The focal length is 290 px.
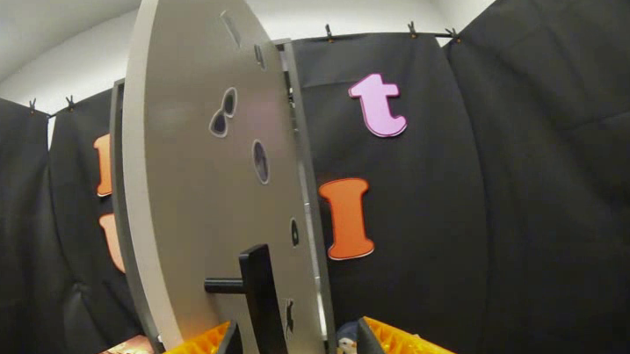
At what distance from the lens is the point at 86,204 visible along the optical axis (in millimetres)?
951

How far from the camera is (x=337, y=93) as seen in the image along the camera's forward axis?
3.495ft

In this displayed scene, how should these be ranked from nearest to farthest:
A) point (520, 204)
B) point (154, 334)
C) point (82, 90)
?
1. point (154, 334)
2. point (520, 204)
3. point (82, 90)

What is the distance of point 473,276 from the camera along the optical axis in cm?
94.4

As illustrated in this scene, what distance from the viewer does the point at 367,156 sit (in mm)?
1031

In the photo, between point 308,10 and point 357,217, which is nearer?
point 357,217

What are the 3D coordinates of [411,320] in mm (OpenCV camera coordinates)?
(386, 621, 939)

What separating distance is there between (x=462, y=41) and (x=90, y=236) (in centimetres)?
189.7

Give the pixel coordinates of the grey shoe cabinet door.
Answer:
[191,167]

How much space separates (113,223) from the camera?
940 mm

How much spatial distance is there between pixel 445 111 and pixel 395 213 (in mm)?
517

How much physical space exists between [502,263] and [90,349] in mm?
1766

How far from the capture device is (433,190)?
1004 mm

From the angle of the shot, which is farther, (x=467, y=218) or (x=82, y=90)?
(x=82, y=90)

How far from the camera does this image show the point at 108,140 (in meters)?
1.01

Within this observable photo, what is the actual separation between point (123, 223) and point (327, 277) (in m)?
0.39

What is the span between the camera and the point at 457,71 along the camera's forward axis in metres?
1.08

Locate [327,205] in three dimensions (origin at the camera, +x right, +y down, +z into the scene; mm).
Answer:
(44, 117, 1014)
